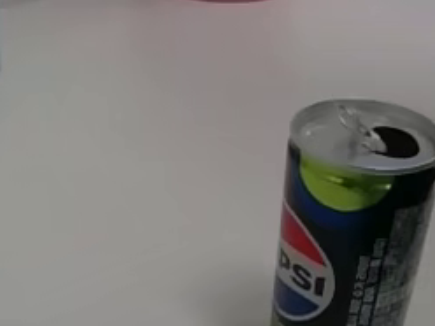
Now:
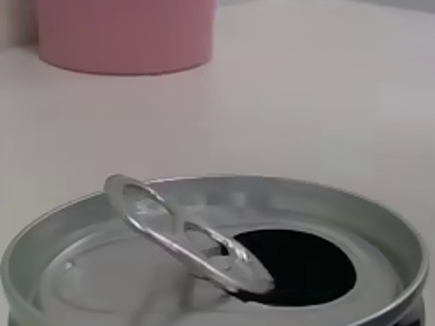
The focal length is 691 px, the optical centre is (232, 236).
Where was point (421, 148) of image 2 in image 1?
out of view
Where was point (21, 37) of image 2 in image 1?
out of view
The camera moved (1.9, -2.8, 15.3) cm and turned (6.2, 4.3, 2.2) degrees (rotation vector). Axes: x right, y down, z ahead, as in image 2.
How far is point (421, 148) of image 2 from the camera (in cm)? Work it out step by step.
Same point in image 1: out of view, so can't triangulate
Estimated depth ≈ 44.2 cm
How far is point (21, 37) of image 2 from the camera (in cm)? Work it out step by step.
Same point in image 1: out of view, so can't triangulate
Estimated depth ≈ 62.0 cm
